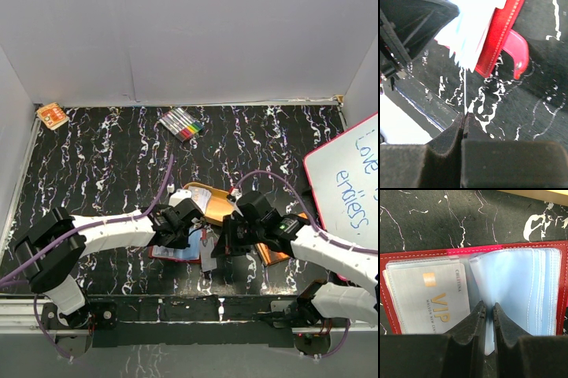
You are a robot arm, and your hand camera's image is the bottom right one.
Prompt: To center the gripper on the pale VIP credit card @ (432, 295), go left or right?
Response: left

